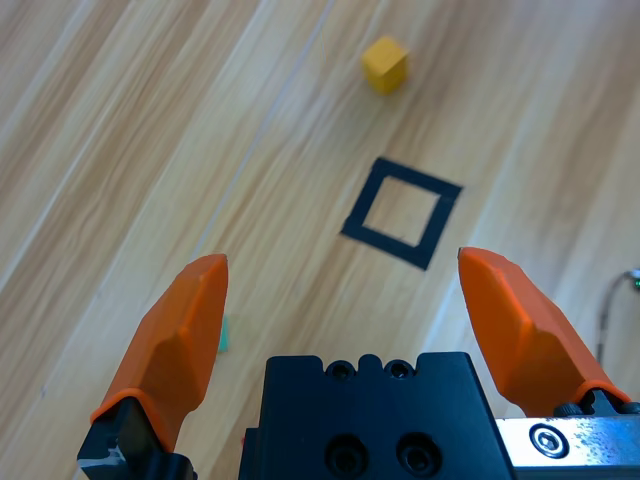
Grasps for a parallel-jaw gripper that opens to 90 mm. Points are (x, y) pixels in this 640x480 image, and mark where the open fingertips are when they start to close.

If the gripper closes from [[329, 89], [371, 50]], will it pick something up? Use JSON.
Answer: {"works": false, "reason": "misses"}

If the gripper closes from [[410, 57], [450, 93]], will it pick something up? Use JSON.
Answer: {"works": false, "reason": "slips"}

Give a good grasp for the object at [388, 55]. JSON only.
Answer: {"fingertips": [[359, 93], [407, 48]]}

